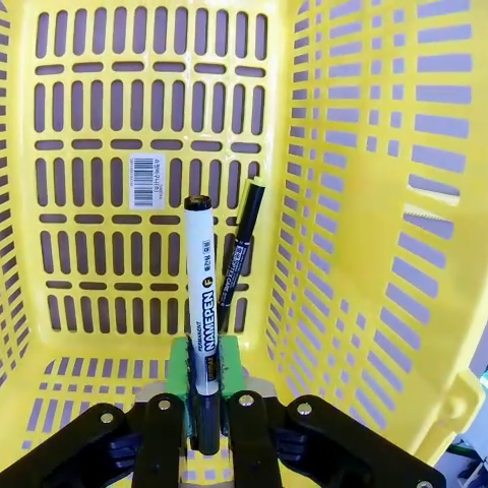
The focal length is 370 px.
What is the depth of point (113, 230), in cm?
26.6
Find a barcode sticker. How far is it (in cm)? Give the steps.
Pixel: (145, 167)
Opposite edges: (147, 154), (147, 208)
Size in the image = 208 - 154 = 54 px
Physical size ≈ 4.0 cm
Depth = focal length × physical size / size in the image = 370 × 4.0 / 54 = 27.4 cm
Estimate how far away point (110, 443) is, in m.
0.097
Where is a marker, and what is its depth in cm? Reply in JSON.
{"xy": [253, 190], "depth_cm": 25.6}
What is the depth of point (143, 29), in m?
0.214
